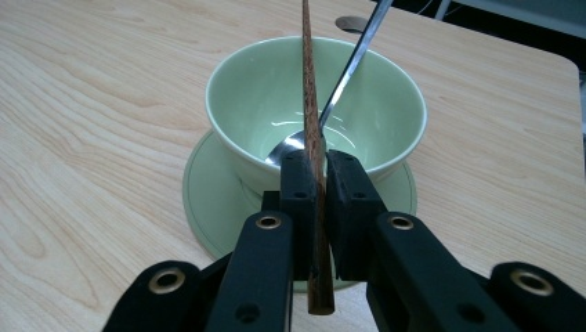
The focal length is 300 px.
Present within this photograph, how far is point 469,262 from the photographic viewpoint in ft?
0.59

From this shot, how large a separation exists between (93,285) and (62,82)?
0.20 metres

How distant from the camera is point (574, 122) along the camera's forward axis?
27.5 cm

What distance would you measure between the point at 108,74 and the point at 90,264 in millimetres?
192

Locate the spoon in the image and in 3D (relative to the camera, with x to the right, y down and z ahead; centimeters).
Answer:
[346, 76], at (3.5, -5.9, 19.8)

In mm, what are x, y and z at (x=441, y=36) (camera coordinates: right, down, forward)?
(185, -160, 369)

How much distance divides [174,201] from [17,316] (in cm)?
9.2

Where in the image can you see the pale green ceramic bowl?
[322,98]

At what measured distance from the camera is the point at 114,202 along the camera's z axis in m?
0.19

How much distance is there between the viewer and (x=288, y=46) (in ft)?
0.67

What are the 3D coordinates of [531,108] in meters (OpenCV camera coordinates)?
(0.228, -0.055, 0.284)

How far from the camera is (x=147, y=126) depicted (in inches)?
9.43

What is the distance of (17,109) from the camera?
24.4 centimetres

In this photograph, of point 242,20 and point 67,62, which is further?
point 242,20

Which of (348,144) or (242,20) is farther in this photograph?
(242,20)

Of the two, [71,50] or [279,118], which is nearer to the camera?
[279,118]

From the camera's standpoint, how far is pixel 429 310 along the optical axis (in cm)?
4.9

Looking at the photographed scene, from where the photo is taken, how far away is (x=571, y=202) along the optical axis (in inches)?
8.48
